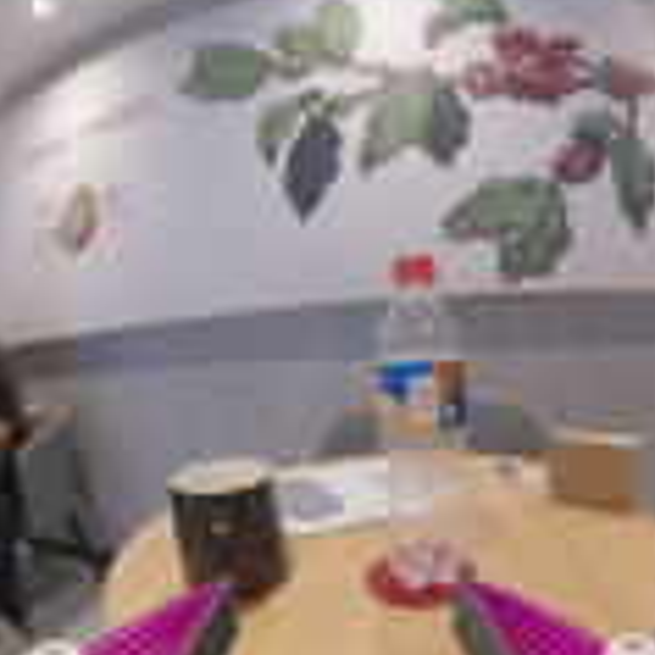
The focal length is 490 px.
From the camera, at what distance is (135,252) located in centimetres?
166.5

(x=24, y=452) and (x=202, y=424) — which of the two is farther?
(x=202, y=424)

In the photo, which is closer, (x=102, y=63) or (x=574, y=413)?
(x=574, y=413)

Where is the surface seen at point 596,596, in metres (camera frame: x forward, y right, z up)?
(0.280, 0.203, -0.193)

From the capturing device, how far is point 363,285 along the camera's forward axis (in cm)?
145.9

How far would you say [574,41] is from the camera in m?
1.211

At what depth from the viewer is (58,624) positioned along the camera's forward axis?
1.522 metres

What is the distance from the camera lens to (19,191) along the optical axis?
183.6 centimetres

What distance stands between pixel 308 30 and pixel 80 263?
1.211 meters

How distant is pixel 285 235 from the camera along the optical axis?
150.7 centimetres

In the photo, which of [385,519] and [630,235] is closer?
[385,519]

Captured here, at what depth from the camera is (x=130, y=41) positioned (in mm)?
1625

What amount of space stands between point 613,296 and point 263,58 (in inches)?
53.99

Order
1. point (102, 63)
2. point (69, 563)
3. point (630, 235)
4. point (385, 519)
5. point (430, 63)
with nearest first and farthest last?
point (385, 519), point (630, 235), point (430, 63), point (102, 63), point (69, 563)

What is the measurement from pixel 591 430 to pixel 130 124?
6.388 ft

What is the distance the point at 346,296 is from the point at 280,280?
0.220 m

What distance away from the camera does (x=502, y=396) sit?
1.238 metres

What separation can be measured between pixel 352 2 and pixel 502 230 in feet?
3.082

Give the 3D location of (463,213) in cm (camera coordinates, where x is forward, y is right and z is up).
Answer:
(136.3, 39.1, 34.3)

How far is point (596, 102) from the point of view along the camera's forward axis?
121.9 cm

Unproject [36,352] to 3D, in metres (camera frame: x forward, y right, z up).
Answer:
(1.910, -1.315, -0.064)

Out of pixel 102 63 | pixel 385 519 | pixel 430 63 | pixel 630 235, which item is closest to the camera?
pixel 385 519

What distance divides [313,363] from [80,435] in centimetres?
112.6
